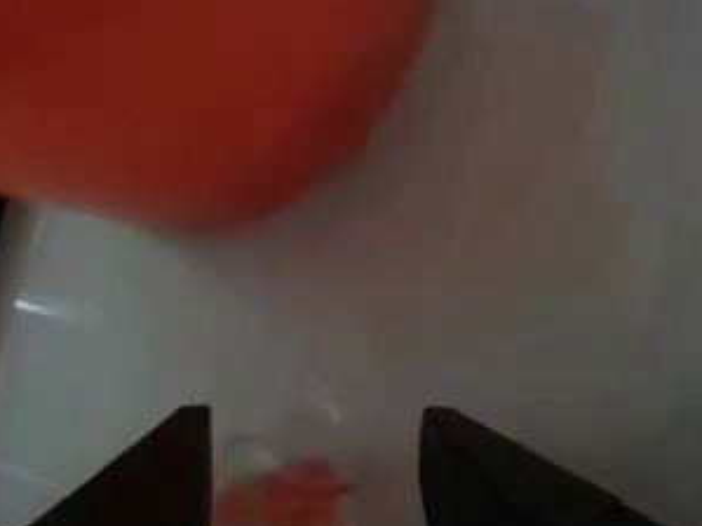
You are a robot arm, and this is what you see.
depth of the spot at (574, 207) 13.5 cm
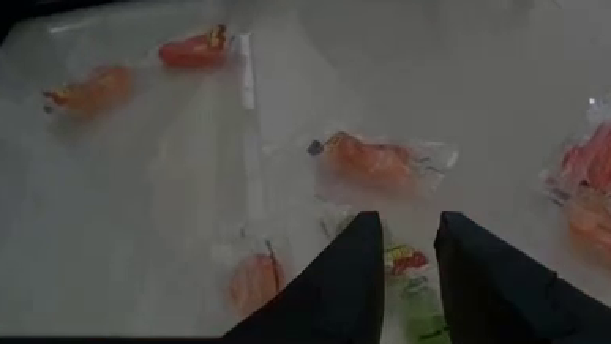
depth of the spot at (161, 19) 43.4 cm
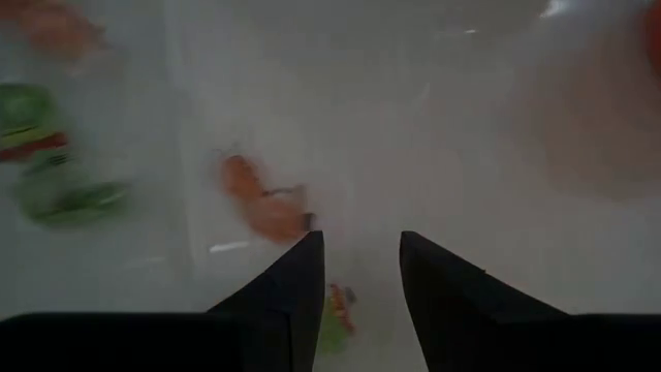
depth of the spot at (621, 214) 18.0 cm
